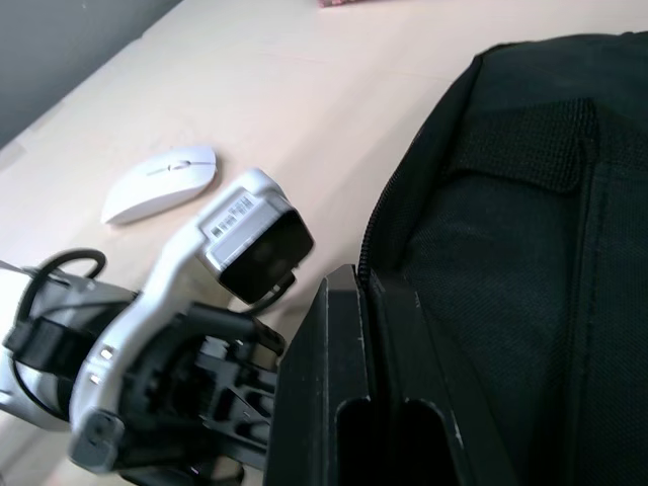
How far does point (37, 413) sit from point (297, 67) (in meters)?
0.35

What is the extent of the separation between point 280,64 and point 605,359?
39.2 cm

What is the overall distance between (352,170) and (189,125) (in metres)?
0.20

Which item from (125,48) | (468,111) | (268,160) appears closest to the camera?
(468,111)

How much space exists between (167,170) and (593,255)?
0.32 metres

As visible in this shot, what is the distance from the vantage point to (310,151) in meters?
0.30

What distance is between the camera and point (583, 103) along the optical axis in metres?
0.14

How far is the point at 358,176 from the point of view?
10.73 inches

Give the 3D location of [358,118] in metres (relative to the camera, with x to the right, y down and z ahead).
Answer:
(0.028, -0.094, 0.309)

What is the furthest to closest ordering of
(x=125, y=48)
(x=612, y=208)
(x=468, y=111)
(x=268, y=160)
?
(x=125, y=48), (x=268, y=160), (x=468, y=111), (x=612, y=208)

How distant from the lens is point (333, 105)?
330 millimetres

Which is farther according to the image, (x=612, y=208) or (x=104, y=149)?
(x=104, y=149)

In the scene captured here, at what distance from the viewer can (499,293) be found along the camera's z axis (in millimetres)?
105

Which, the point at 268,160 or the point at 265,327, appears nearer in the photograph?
the point at 265,327

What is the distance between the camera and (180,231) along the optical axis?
15.4 centimetres

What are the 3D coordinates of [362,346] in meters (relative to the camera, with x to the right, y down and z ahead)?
(0.007, 0.018, 0.065)

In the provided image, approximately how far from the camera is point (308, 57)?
39.4 centimetres

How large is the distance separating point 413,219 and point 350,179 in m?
0.15

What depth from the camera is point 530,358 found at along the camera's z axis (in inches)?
3.64

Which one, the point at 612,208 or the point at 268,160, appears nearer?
the point at 612,208

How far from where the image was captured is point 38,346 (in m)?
0.15

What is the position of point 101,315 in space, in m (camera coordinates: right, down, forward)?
(-0.090, 0.031, 0.159)
